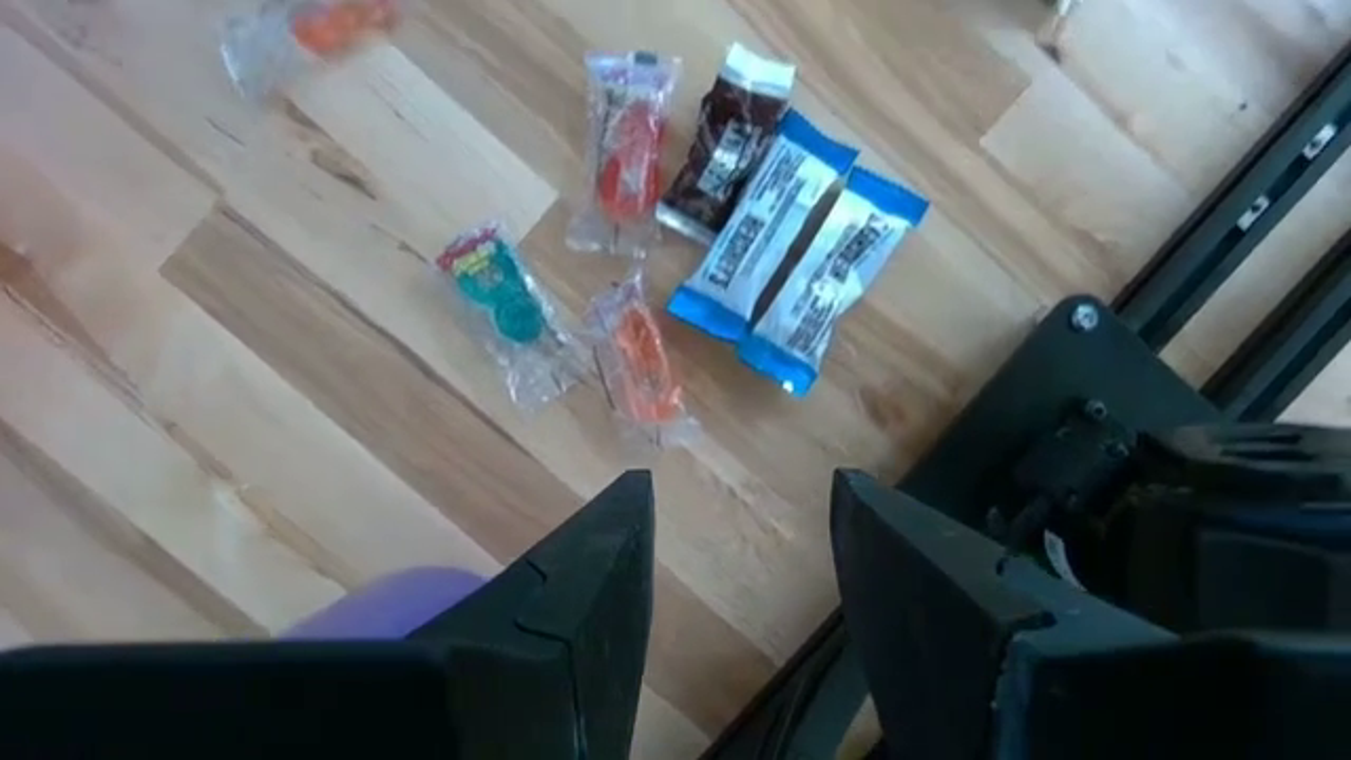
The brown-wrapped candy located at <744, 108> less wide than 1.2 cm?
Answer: no
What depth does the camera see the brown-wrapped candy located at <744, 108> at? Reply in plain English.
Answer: I'd say 26.5 cm.
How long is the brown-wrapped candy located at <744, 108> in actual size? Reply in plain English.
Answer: 7.3 cm or so.
